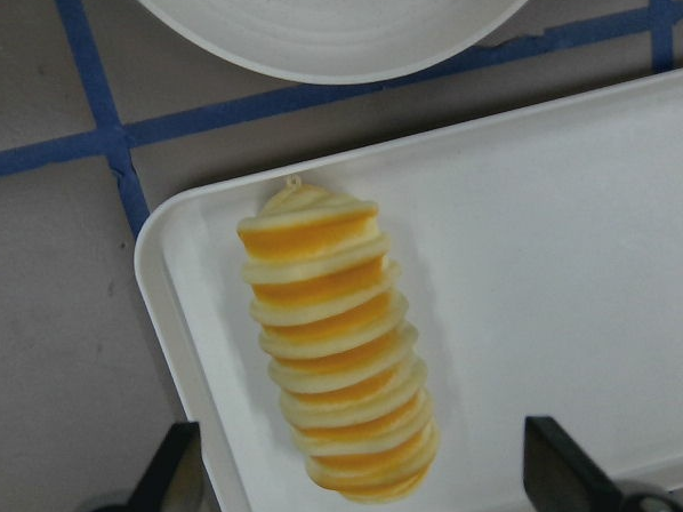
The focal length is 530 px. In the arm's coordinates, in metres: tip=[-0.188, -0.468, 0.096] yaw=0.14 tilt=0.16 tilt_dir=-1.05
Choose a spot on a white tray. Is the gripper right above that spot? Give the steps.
White tray: at (531, 218)
Where the gripper would land: (342, 354)
Error right in the image ~ 0.093 m
Error up in the image ~ 0.043 m
Image right, in the arm's axes = (cos(yaw), sin(yaw)) = (cos(0.14), sin(0.14)) = (0.990, 0.140)
Image up, in the arm's axes = (-sin(yaw), cos(yaw)) = (-0.140, 0.990)
Move = error right * image right + error up * image up = 0.093 * (0.990, 0.140) + 0.043 * (-0.140, 0.990) = (0.086, 0.056) m
New position = tip + move = (-0.188, -0.468) + (0.086, 0.056) = (-0.102, -0.412) m
Distance to move = sqrt(0.086**2 + 0.056**2) = 0.103 m
Lined up (within 0.02 m)? 0.103 >= 0.02, so no
